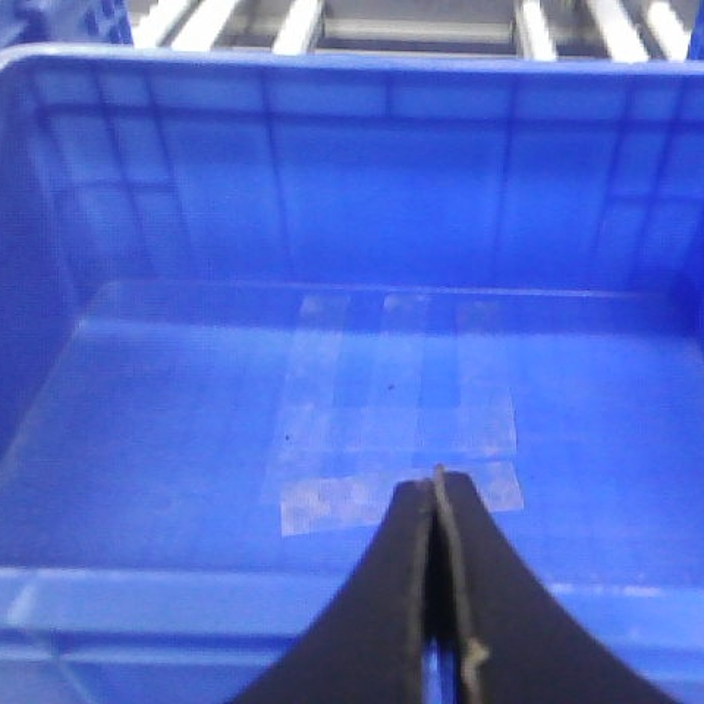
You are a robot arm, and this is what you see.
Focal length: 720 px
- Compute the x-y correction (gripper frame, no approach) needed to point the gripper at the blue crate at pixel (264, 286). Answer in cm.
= left: 11.3 and down: 7.2
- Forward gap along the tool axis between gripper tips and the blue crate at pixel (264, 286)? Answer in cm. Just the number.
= 37.8
